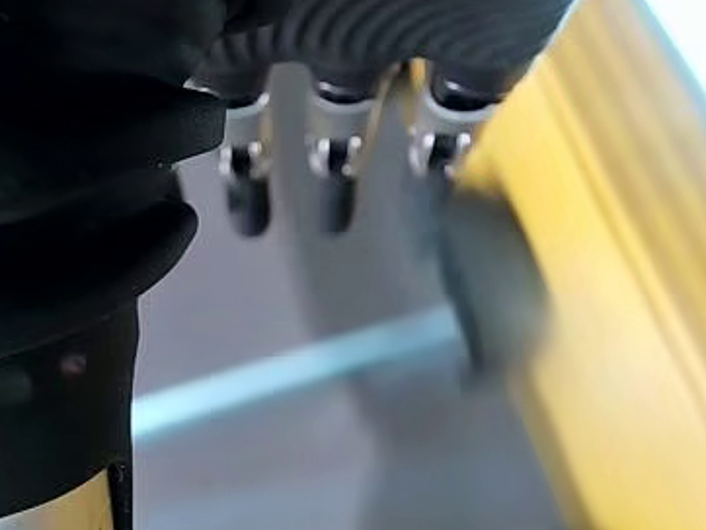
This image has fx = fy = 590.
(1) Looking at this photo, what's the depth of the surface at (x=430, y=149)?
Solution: Roughly 15.9 cm.
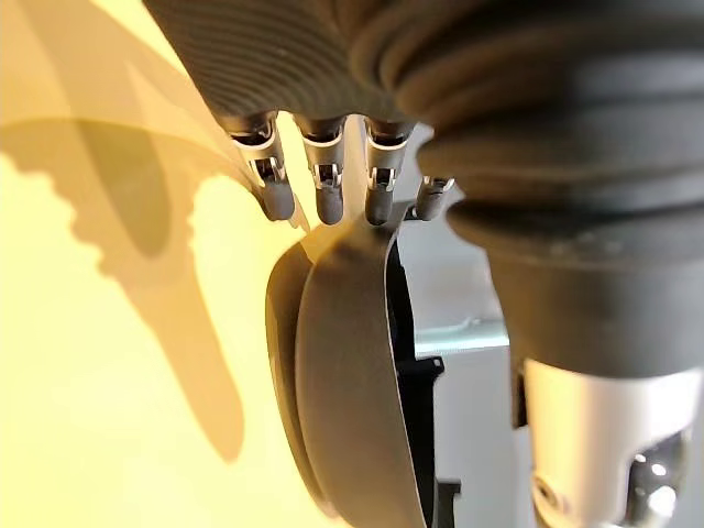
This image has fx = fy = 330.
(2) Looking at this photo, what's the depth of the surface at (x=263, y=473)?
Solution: Roughly 12.2 cm.
